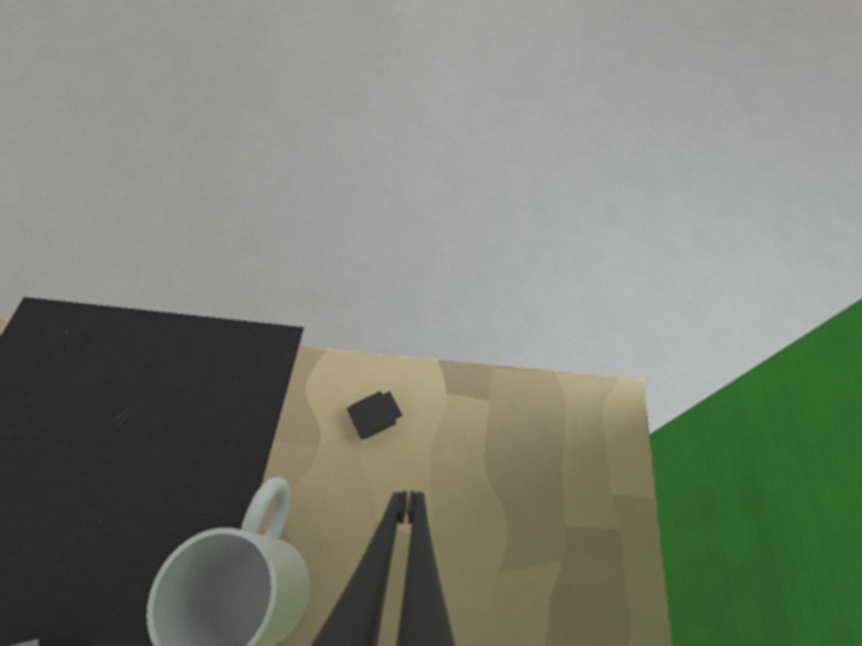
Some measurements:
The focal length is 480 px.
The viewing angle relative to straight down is 28 deg.
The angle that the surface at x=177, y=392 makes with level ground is 0 deg.
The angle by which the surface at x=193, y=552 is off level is 89 deg.
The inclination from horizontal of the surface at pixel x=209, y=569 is 90 deg.
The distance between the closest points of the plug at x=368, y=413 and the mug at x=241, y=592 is 2.6 inches.
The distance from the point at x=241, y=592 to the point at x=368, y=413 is 5.9 inches.
